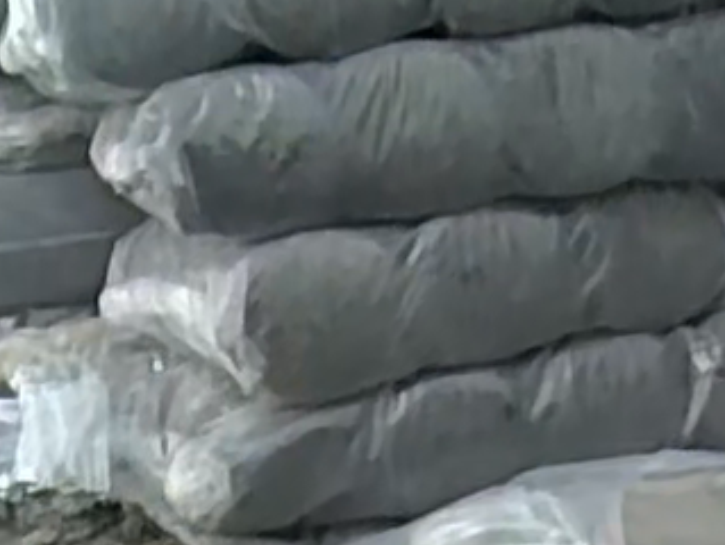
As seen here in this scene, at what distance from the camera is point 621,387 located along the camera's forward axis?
1.778 meters

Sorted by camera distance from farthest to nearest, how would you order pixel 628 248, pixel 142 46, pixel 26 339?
1. pixel 26 339
2. pixel 628 248
3. pixel 142 46

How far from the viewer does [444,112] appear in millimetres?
1655

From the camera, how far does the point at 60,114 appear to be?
2.288 metres

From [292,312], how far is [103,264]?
759 mm

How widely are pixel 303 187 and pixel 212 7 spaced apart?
21.3 centimetres

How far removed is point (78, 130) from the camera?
228.8 cm

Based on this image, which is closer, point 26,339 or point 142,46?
point 142,46

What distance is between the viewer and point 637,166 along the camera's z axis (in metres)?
1.707

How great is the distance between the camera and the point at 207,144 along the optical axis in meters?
1.593

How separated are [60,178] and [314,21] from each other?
2.674ft

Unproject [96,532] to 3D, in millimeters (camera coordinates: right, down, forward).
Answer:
(-109, 106, 624)

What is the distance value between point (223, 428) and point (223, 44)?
0.432 m

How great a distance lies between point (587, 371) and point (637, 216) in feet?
0.619

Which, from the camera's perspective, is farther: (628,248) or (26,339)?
(26,339)

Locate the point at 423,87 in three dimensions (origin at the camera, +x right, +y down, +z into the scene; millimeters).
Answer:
(67, -202, 1650)

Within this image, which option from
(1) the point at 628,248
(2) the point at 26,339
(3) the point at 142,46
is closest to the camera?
(3) the point at 142,46

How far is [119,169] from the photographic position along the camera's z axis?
165.6cm

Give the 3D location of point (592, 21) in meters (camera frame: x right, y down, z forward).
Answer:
(0.254, -0.278, 1.671)

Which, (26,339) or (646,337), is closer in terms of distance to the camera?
(646,337)

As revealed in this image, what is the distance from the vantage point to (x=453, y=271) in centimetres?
168.5

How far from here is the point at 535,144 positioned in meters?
1.684

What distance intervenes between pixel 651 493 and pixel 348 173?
1.513 feet
